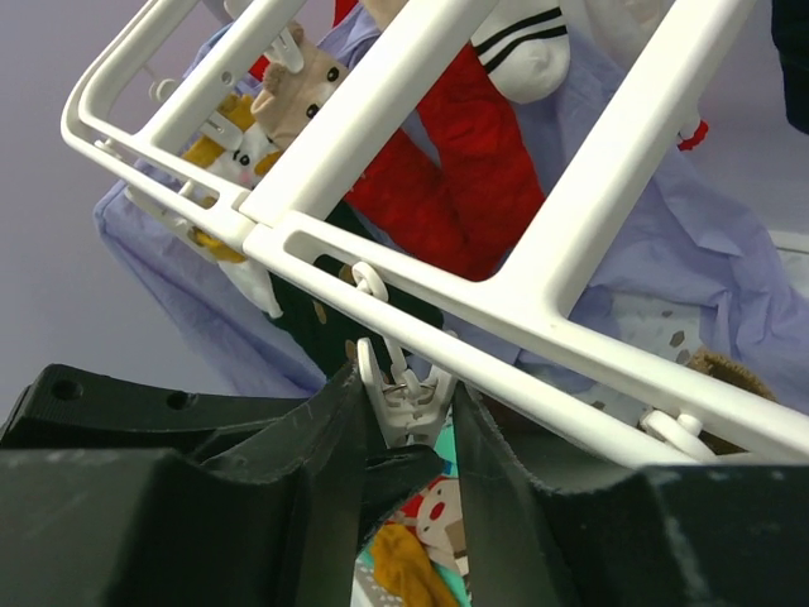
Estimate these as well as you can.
Could you tell me how far to the left or right the sock at (521, 43) is from the fingers? Roughly is fine.
From here, 79 millimeters right.

How far should I advance the hand so its fingertips are level with the sock at (521, 43)? Roughly is fine.
That'd be 298 millimeters.

The gripper tips — how far from the white clip at (411, 410)? Roughly is fine.
Looks like 13 millimeters.

